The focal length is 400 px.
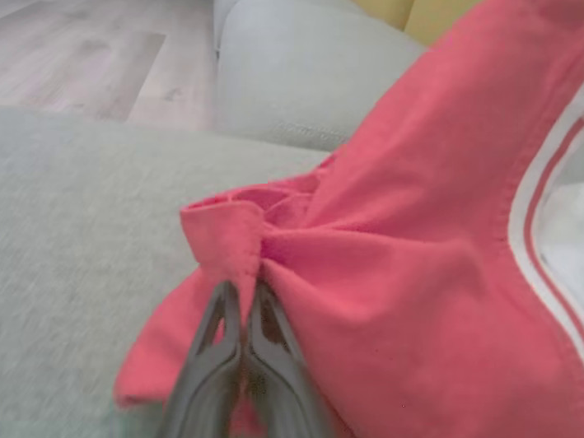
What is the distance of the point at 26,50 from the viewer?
1.468 meters

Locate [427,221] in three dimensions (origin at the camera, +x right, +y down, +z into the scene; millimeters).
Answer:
(41, 1, 129)

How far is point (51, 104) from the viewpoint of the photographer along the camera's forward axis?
3.777 feet

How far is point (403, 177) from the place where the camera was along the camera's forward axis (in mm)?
129

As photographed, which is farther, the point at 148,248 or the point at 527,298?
the point at 148,248

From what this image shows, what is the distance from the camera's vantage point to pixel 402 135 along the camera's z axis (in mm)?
131

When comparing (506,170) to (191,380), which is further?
(506,170)

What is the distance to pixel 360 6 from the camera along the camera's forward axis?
1907 millimetres

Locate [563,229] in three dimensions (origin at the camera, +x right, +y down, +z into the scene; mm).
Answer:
(103, 4, 165)

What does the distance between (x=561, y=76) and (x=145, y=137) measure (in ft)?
0.834

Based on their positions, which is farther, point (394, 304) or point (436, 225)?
point (436, 225)

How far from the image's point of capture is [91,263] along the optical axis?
0.572 ft

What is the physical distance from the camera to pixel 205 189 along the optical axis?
25.1 cm

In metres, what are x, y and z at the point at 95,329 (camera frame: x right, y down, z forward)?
(-0.078, 0.044, 0.148)

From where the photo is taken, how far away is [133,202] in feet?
0.732

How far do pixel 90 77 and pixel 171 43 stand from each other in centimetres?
70.1

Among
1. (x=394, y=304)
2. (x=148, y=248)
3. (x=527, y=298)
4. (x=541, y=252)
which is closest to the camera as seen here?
(x=394, y=304)

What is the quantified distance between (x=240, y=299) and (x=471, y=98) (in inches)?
3.90

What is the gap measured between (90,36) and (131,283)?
1998mm

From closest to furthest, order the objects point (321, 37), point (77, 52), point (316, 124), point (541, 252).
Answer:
point (541, 252) < point (316, 124) < point (321, 37) < point (77, 52)

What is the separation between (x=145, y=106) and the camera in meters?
1.297

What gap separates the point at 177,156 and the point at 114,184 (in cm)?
6.4

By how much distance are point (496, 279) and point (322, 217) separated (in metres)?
0.058
